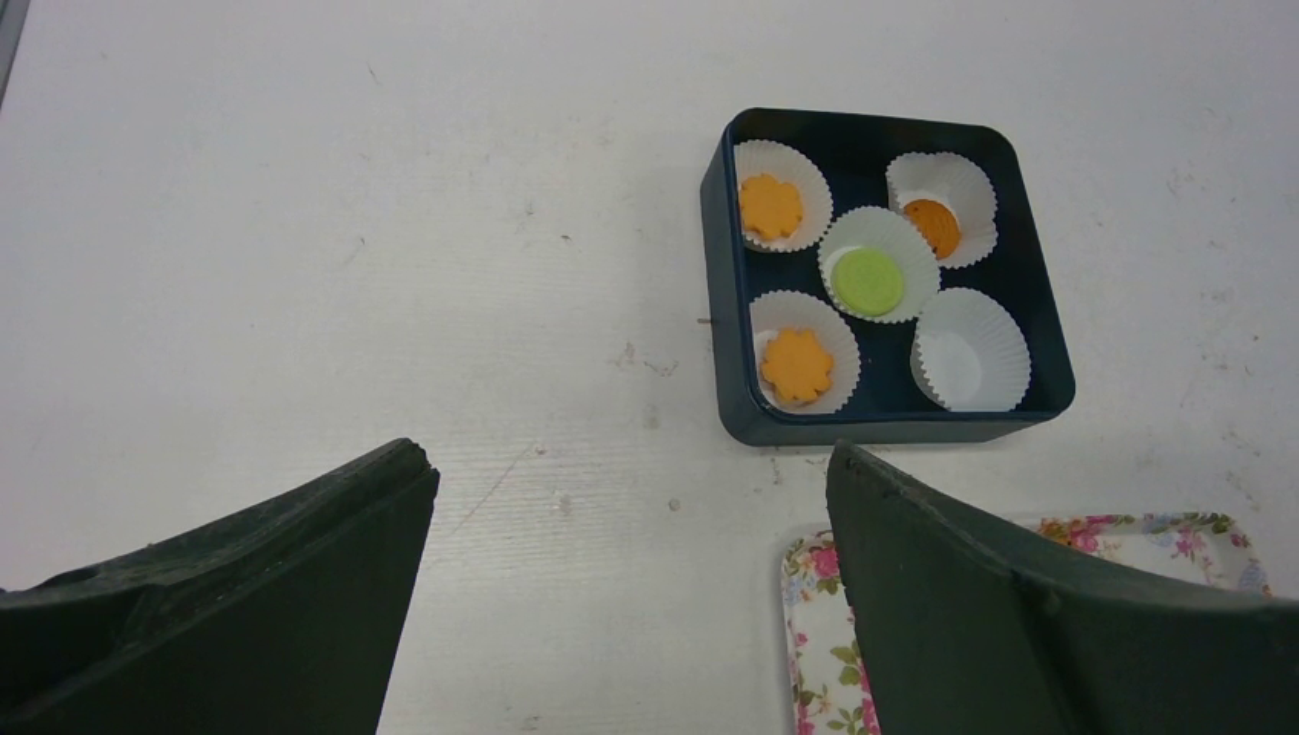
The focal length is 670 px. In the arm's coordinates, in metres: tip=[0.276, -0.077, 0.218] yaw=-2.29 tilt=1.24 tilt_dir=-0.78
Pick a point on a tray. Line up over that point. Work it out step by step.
Tray: pixel (1187, 547)
Spot straight below the gripper: (566, 543)
Gap right in the image ≈ 0.372 m
Gap up in the image ≈ 0.006 m
Image right, in the arm's axes = (cos(yaw), sin(yaw)) = (cos(-2.29), sin(-2.29)) = (-0.659, -0.752)
Image up, in the arm's axes = (-sin(yaw), cos(yaw)) = (0.752, -0.659)
Move = gap right × image right + gap up × image up = 0.372 × (-0.659, -0.752) + 0.006 × (0.752, -0.659) = (-0.241, -0.284) m
Goal = tip + move = (0.276, -0.077) + (-0.241, -0.284) = (0.035, -0.361) m
Distance to move = √((-0.241)² + (-0.284)²) = 0.372 m
Lined up before moving (within 0.02 m)? 0.372 ≥ 0.02, so no
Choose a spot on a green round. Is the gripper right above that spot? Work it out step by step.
Green round: pixel (867, 284)
Spot straight below the gripper: (566, 543)
Gap right in the image ≈ 0.176 m
Gap up in the image ≈ 0.158 m
Image right, in the arm's axes = (cos(yaw), sin(yaw)) = (cos(-2.29), sin(-2.29)) = (-0.659, -0.752)
Image up, in the arm's axes = (-sin(yaw), cos(yaw)) = (0.752, -0.659)
Move = gap right × image right + gap up × image up = 0.176 × (-0.659, -0.752) + 0.158 × (0.752, -0.659) = (0.003, -0.236) m
Goal = tip + move = (0.276, -0.077) + (0.003, -0.236) = (0.279, -0.313) m
Distance to move = √(0.003² + (-0.236)²) = 0.236 m
Lined up (within 0.02 m)? 0.236 ≥ 0.02, so no
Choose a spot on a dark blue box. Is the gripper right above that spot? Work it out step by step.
Dark blue box: pixel (850, 144)
Spot straight below the gripper: (566, 543)
Gap right in the image ≈ 0.162 m
Gap up in the image ≈ 0.242 m
Image right, in the arm's axes = (cos(yaw), sin(yaw)) = (cos(-2.29), sin(-2.29)) = (-0.659, -0.752)
Image up, in the arm's axes = (-sin(yaw), cos(yaw)) = (0.752, -0.659)
Move = gap right × image right + gap up × image up = 0.162 × (-0.659, -0.752) + 0.242 × (0.752, -0.659) = (0.075, -0.281) m
Goal = tip + move = (0.276, -0.077) + (0.075, -0.281) = (0.351, -0.358) m
Distance to move = √(0.075² + (-0.281)²) = 0.291 m
Lined up (within 0.02 m)? 0.291 ≥ 0.02, so no
